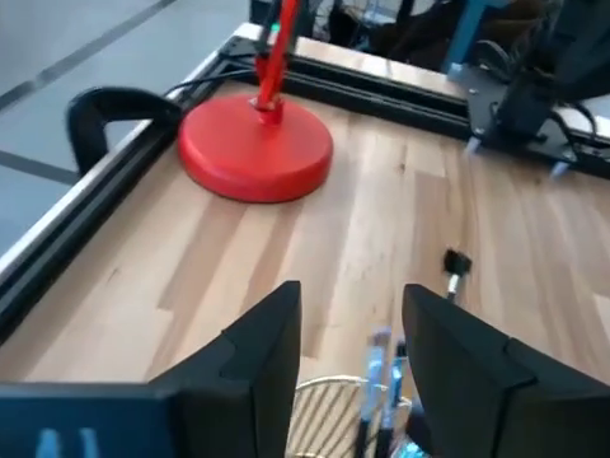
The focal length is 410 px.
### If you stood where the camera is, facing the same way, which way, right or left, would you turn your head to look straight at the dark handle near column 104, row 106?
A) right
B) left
B)

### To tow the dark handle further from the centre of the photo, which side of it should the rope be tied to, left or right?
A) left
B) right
A)

